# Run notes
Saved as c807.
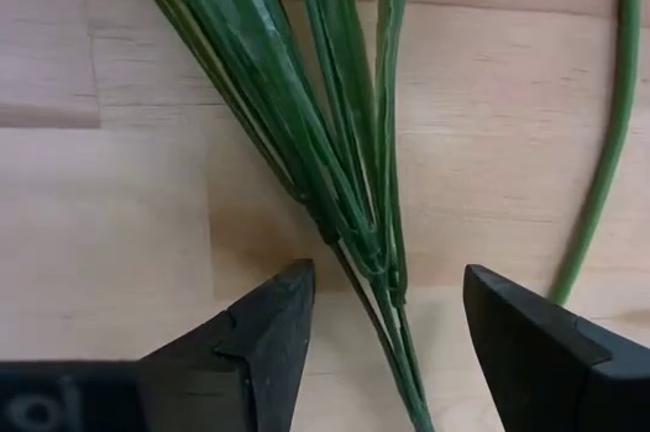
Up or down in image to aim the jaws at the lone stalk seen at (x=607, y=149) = up
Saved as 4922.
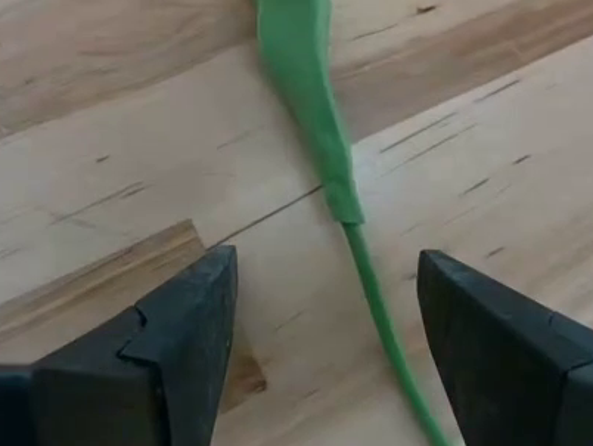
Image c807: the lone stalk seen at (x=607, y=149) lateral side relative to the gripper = right
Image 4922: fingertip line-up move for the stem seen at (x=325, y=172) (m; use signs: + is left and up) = (+0.00, +0.02)
